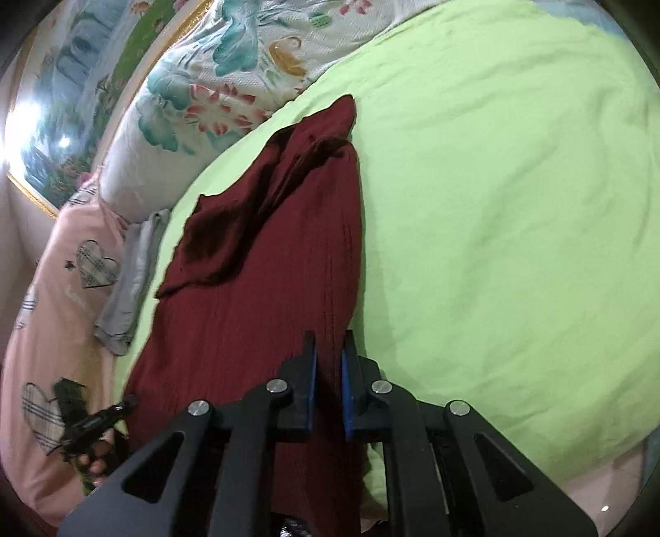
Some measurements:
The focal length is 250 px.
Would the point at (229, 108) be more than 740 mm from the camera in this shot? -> No.
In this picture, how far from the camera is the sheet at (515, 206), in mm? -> 97 mm.
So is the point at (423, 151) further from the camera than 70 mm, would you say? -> Yes.
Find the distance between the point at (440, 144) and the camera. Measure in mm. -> 151 mm.
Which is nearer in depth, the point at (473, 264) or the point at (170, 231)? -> The point at (473, 264).
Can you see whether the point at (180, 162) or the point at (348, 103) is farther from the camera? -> The point at (180, 162).
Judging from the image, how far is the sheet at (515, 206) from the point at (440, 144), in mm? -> 81 mm.
